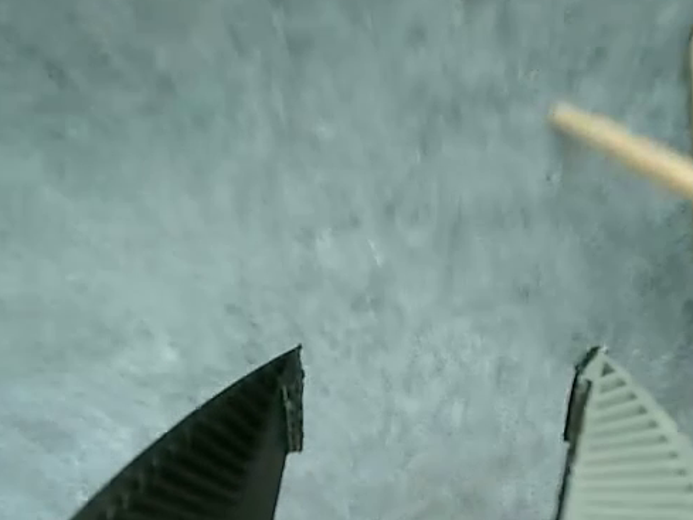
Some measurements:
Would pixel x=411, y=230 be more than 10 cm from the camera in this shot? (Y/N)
Y
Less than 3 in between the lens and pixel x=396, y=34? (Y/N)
N
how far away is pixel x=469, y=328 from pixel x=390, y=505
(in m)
~0.066 m
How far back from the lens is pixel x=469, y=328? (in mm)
~183 mm
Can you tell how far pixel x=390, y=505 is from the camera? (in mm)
~203 mm
